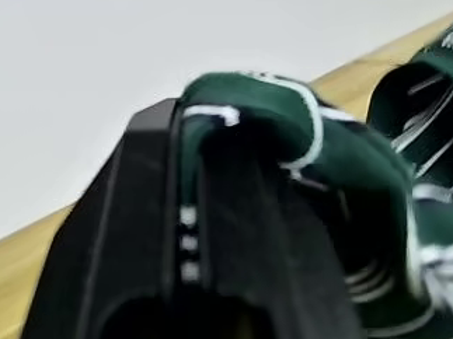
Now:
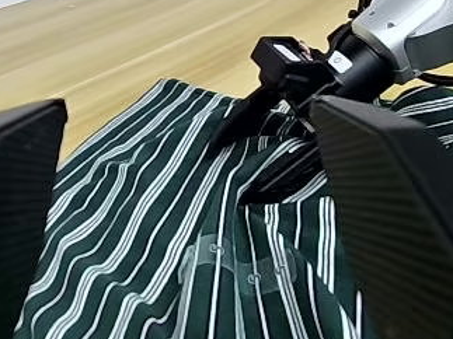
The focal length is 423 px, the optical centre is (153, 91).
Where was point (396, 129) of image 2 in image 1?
on the gripper
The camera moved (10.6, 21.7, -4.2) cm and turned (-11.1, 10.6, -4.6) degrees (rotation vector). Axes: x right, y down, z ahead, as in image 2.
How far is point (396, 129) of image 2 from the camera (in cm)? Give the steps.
Match in image 1: it moves with the camera, so can't triangulate
Estimated depth ≈ 6.9 cm
